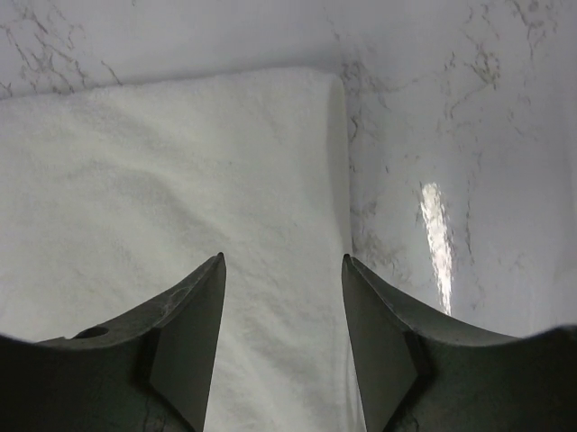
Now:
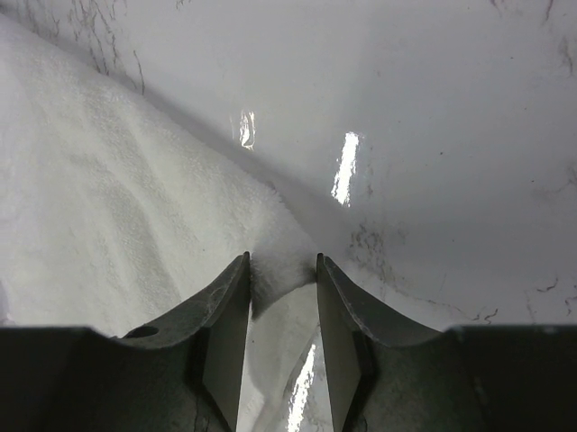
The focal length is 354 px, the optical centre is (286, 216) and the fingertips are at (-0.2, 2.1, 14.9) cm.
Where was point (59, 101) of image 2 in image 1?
[42, 126]
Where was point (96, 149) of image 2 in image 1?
[93, 148]
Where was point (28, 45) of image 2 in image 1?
out of view
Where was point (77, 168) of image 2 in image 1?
[77, 180]
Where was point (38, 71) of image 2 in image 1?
[9, 117]
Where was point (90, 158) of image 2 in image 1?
[88, 163]
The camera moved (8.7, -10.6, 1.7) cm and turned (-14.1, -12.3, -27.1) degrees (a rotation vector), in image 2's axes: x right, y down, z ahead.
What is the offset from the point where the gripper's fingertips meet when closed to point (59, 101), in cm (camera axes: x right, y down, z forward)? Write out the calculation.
Match in image 1: (42, 126)
Lens distortion: small
Without the rotation = (42, 126) rotated by (14.1, 12.3, 27.1) degrees = (202, -48)
Parallax in y = -48 − 101 = -149 px
Pixels from centre = -48 − 216 = -264 px
Depth = (focal length × move down − pixels from centre × move ahead) / parallax = (354 × (-10.6) − (-264) × 1.7) / (-149) = (-3752.4 − (-448.8)) / (-149) = -3303.6 / (-149) = 22.2 cm
Right of the camera ≈ -14.5 cm
Down from the camera ≈ -7.3 cm
From the fingertips = (right, down, depth) − fingertips = (-14.5, -7.3, 22.2) − (-0.2, 2.1, 14.9) = (-14.3, -9.4, 7.3) cm
Would closing now pinch that exact spot? no
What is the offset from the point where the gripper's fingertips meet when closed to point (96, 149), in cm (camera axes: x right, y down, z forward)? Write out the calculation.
Match in image 1: (93, 148)
Lens distortion: small
Without the rotation = (93, 148) rotated by (14.1, 12.3, 27.1) degrees = (238, -5)
Parallax in y = -5 − 149 = -154 px
Pixels from centre = -5 − 216 = -221 px
Depth = (focal length × move down − pixels from centre × move ahead) / parallax = (354 × (-10.6) − (-221) × 1.7) / (-154) = (-3752.4 − (-375.7)) / (-154) = -3376.7 / (-154) = 21.9 cm
Right of the camera ≈ -11.9 cm
Down from the camera ≈ -4.2 cm
From the fingertips = (right, down, depth) − fingertips = (-11.9, -4.2, 21.9) − (-0.2, 2.1, 14.9) = (-11.7, -6.3, 7.0) cm
Would closing now pinch that exact spot? no
